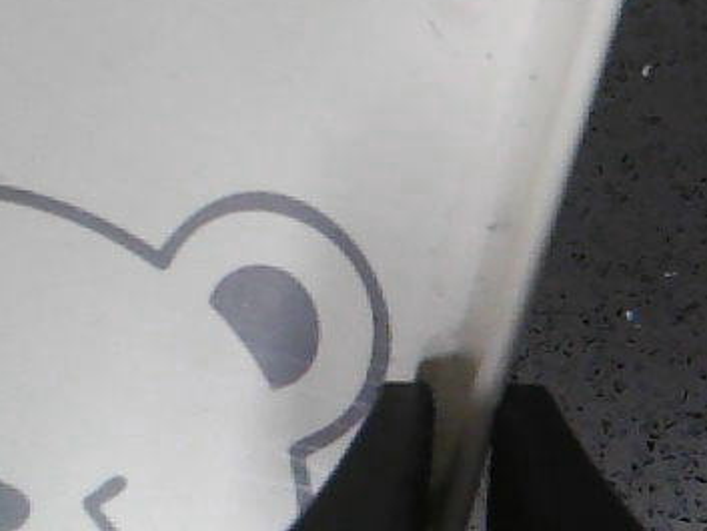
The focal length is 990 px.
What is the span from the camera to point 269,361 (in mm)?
142

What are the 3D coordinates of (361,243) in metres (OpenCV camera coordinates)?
(0.001, -0.003, 0.134)

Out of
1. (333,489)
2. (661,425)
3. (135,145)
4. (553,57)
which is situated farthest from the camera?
(661,425)

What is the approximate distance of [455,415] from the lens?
10.8cm

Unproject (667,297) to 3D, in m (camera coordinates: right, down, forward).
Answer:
(0.076, 0.008, 0.233)

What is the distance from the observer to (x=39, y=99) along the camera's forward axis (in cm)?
15.0

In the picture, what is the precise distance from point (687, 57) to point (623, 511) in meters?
0.175

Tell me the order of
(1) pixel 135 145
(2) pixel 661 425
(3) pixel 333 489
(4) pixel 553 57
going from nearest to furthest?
1. (3) pixel 333 489
2. (4) pixel 553 57
3. (1) pixel 135 145
4. (2) pixel 661 425

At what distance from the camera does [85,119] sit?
0.148 meters

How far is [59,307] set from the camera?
154mm

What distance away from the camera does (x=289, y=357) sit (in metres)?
0.140

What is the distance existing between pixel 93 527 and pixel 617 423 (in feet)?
0.423

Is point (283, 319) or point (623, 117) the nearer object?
point (283, 319)

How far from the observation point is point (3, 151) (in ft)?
0.505

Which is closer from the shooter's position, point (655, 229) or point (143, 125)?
point (143, 125)

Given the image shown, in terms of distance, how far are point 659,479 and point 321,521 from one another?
0.543ft

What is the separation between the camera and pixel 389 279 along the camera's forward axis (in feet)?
0.438

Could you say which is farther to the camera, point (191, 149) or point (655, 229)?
point (655, 229)

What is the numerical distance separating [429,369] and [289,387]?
21 millimetres

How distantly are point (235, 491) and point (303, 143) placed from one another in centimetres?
5.1

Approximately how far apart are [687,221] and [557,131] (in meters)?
0.120

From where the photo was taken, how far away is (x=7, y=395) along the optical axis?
6.29 inches

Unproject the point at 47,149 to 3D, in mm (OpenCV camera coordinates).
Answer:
(-44, -17, 151)
